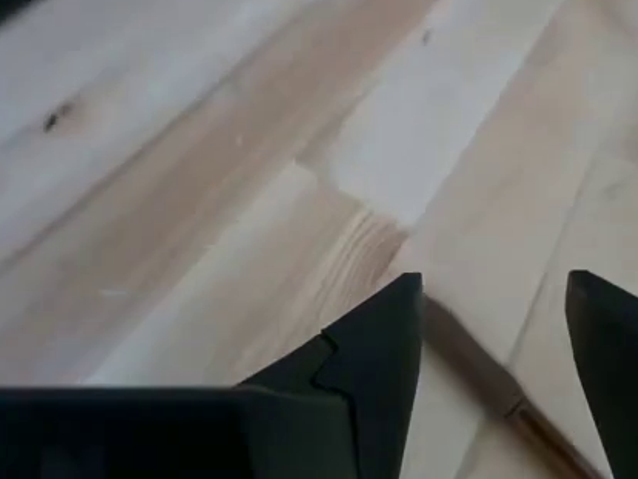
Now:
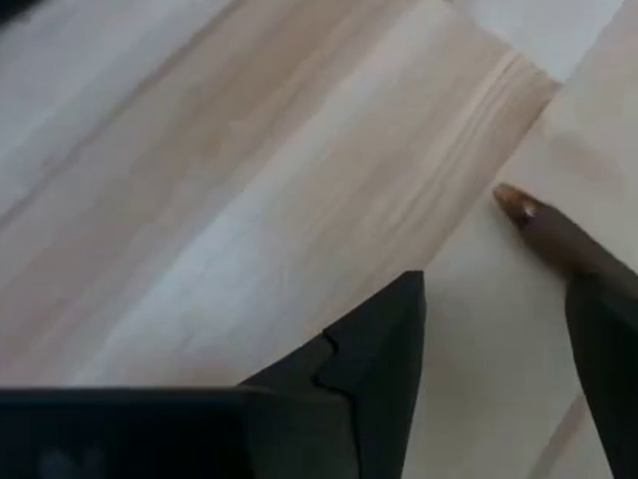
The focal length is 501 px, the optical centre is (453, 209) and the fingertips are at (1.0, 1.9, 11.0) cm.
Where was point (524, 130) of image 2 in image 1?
[378, 275]
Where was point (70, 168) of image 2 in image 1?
out of view
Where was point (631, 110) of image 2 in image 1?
[468, 248]
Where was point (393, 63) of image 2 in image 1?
[261, 225]
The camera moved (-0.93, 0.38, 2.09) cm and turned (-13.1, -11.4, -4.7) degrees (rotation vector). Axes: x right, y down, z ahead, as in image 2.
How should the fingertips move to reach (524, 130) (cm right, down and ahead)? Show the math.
Match in image 1: (378, 275)
Lens distortion: small
Corrected for the turn = (378, 275) rotated by (13.1, 11.4, 4.7) degrees = (478, 157)
Shift in x = 478 - 524 = -46 px
Pixels from centre = 478 - 453 = 25 px
Depth = (focal length × move right - pixels from centre × move ahead) / shift = (501 × (-0.93) - 25 × 2.09) / (-46) = (-465.93 - 52.25) / (-46) = -518.18 / (-46) = 11.3 cm
Right of the camera = (x - centre x) × depth / focal length = (524 - 453) × 11.3 / 501 = 1.6 cm
Down from the camera = (y - centre y) × depth / focal length = (130 - 209) × 11.3 / 501 = -1.8 cm
Offset = (right, down, depth) - fingertips = (1.6, -1.8, 11.3) - (1.0, 1.9, 11.0) = (0.6, -3.7, 0.3) cm
If I closed now, would that point be between the fingertips? no
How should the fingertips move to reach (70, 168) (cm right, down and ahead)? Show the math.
Match in image 1: out of view, so can't triangulate
Depth ≈ 10.1 cm
Right of the camera = (x - centre x) × depth / focal length = (70 - 453) × 10.1 / 501 = -7.7 cm
Down from the camera = (y - centre y) × depth / focal length = (168 - 209) × 10.1 / 501 = -0.8 cm
Offset = (right, down, depth) - fingertips = (-7.7, -0.8, 10.1) - (1.0, 1.9, 11.0) = (-8.7, -2.7, -0.9) cm
If I closed now, would that point be between the fingertips? no
